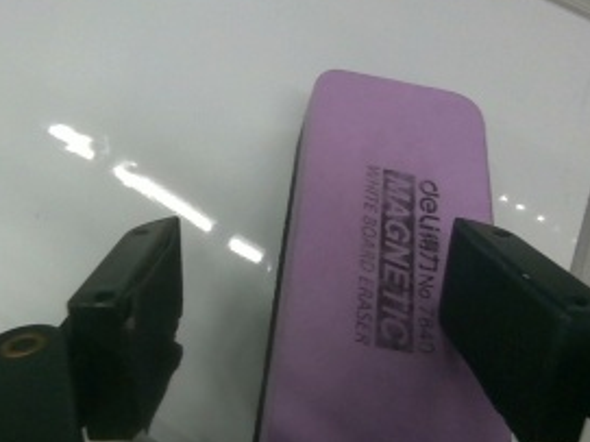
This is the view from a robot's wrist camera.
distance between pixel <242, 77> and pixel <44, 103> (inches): 3
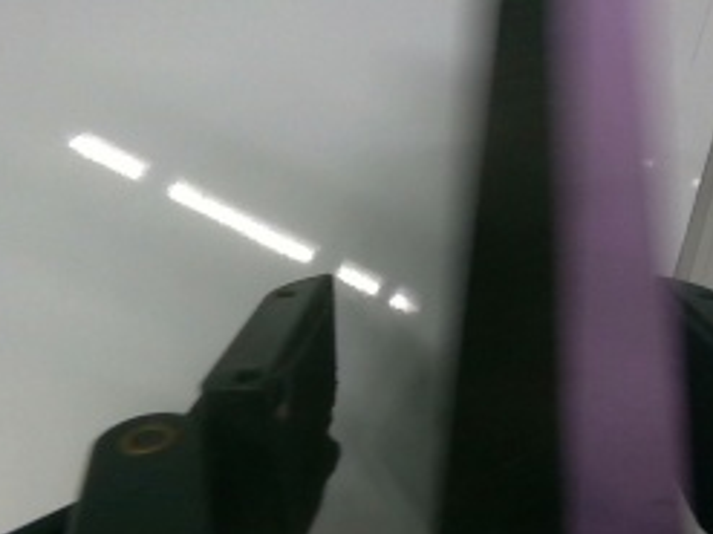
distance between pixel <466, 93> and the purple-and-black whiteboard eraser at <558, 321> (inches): 4
